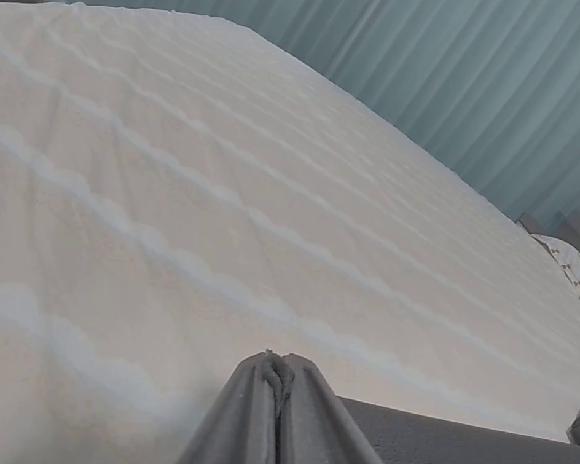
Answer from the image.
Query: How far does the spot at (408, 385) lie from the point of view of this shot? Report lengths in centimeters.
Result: 20.2 centimeters
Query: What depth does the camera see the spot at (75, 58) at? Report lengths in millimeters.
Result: 246 millimeters
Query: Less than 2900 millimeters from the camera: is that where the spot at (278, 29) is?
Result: yes
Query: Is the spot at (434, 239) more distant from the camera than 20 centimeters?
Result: yes
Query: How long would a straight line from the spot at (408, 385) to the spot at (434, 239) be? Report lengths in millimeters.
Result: 281 millimeters
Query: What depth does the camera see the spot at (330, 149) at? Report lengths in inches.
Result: 17.7 inches
